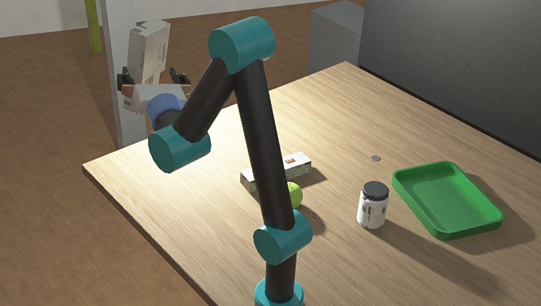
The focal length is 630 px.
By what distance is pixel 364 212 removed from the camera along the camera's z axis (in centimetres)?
144.5

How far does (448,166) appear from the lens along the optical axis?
1.659 metres

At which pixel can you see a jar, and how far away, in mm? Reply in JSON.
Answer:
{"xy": [373, 205], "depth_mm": 1422}

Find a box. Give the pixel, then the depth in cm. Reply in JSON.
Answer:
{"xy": [146, 56], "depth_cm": 124.2}

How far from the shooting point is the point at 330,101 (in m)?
1.937

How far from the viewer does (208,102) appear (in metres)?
1.038

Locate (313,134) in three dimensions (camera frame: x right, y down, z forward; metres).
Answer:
(0.123, -0.053, 1.785)

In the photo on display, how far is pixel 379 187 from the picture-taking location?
1439 millimetres

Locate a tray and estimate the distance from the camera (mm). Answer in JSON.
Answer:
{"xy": [446, 200], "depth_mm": 1562}

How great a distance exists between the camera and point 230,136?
1762 mm

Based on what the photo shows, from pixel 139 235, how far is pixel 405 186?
4.902 ft

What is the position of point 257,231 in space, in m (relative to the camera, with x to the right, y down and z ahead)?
(-0.024, 0.143, 1.147)

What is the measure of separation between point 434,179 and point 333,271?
17.35 inches

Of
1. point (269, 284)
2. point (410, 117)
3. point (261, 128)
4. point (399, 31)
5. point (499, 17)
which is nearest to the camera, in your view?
point (261, 128)

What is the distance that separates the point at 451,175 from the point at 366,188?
33.7cm

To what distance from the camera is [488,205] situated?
1539 mm

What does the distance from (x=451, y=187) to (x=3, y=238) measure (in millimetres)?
1972

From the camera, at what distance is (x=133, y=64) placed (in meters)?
1.254

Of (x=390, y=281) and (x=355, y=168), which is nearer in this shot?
(x=390, y=281)

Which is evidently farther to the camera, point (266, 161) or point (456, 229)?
point (456, 229)
